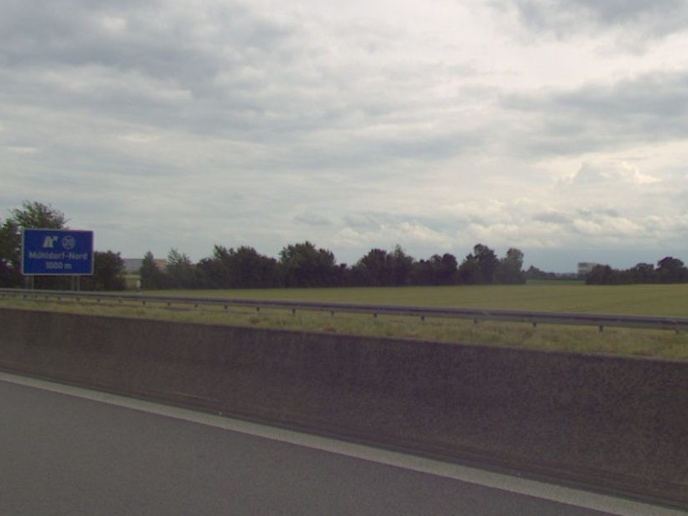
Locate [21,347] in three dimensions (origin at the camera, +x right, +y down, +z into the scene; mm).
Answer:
(-4547, 1229, 12378)

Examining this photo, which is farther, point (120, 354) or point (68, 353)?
point (68, 353)

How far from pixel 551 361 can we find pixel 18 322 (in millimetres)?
9014

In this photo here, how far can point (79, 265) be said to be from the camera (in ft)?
163

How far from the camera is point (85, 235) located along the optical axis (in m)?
49.9

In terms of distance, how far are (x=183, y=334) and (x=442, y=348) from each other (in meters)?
3.72

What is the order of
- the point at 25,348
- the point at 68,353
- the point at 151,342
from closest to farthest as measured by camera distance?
1. the point at 151,342
2. the point at 68,353
3. the point at 25,348

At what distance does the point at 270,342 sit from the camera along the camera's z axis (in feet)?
27.4

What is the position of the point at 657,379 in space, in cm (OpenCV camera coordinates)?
(206, 77, 536)

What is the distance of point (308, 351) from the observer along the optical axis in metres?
7.91

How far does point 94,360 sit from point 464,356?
5.78 m

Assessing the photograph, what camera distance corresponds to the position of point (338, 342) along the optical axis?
301 inches

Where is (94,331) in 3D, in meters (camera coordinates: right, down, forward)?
(-3.12, 0.89, 10.92)

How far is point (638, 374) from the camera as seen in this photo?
549 cm

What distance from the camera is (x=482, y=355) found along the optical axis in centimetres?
641

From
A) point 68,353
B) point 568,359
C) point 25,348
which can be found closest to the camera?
point 568,359

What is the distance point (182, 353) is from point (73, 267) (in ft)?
139

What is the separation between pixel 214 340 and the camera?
9.06 metres

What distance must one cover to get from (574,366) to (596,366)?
0.18 m

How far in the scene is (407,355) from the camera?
22.9ft

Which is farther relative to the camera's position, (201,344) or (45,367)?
(45,367)

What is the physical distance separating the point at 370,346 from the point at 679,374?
2.81 meters
